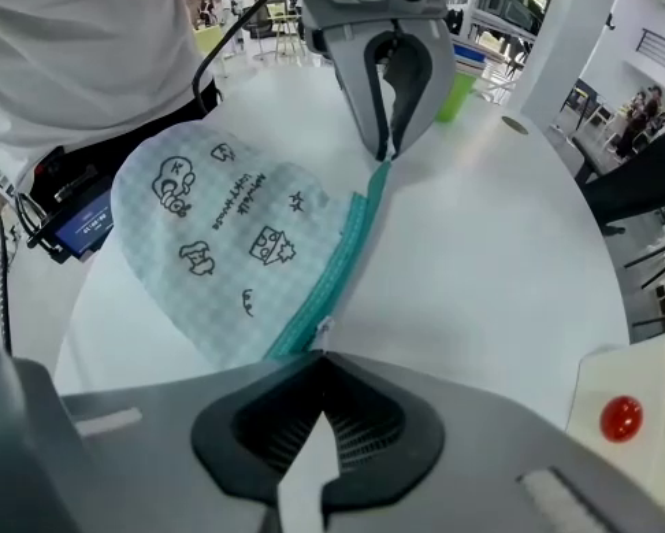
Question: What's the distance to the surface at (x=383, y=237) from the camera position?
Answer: I'd say 14.6cm.

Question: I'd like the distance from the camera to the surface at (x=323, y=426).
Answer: Around 10.1cm.

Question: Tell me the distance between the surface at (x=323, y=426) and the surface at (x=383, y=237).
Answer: 12.7cm or so.

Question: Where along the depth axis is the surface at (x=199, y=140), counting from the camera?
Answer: The surface at (x=199, y=140) sits about 11.8cm away.

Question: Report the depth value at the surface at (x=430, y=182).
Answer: 17.2cm, roughly.

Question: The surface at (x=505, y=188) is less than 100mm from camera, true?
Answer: no

